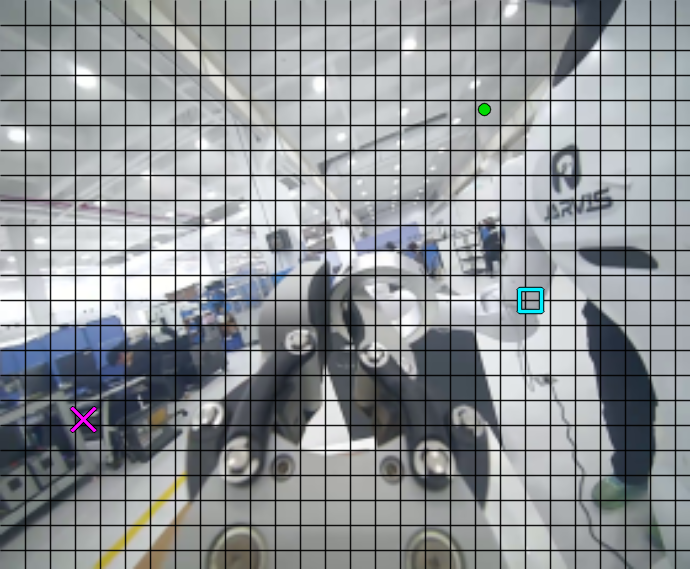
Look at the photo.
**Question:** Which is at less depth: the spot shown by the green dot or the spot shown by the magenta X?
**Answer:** spot shown by the magenta X

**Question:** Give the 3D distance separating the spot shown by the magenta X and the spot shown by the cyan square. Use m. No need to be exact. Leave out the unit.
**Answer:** 3.8

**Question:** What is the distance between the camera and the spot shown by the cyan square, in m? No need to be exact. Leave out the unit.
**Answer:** 0.5

